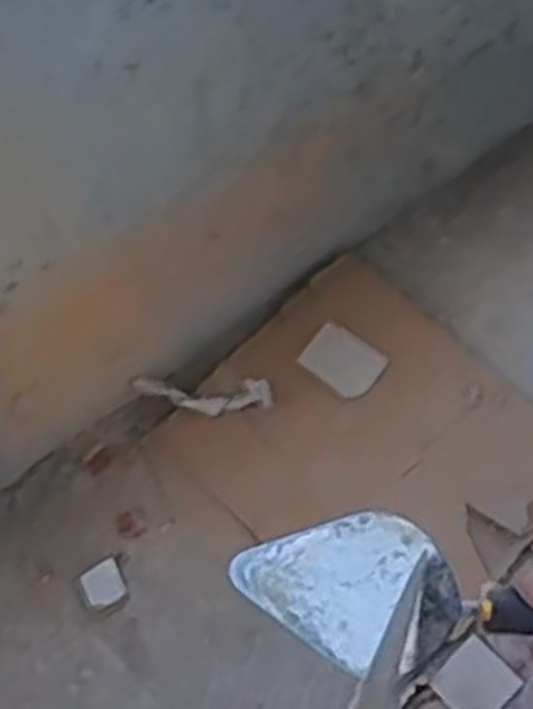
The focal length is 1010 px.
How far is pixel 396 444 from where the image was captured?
1523mm

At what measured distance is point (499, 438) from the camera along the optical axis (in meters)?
1.576

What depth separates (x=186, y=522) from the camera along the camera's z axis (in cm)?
158.8

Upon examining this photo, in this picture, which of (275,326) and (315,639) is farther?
(275,326)

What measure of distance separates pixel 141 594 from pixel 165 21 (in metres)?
0.854

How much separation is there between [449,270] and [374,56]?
0.434 metres

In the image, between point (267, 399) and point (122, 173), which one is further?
point (267, 399)

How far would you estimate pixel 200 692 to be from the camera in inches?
59.21

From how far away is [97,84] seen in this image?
1.145 meters

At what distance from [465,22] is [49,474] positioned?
950 millimetres

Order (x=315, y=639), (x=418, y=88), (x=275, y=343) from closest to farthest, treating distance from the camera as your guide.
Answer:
(x=315, y=639)
(x=418, y=88)
(x=275, y=343)

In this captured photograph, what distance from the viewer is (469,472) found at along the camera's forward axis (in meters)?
1.510

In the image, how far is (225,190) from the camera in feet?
4.629

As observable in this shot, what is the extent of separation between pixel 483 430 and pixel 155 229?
0.599m

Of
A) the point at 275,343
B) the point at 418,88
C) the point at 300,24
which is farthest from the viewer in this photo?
the point at 275,343

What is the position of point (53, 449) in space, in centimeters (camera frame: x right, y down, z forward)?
(-33.5, 15.1, 163.7)

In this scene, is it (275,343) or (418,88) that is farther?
(275,343)

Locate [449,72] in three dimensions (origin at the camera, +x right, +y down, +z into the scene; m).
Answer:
(0.280, -0.431, 1.535)

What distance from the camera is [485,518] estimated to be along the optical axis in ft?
4.803

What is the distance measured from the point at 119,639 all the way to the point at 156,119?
0.780 m

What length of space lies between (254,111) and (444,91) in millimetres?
393

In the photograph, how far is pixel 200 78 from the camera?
121.1cm

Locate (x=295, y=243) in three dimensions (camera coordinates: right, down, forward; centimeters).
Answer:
(4.7, -17.6, 161.6)
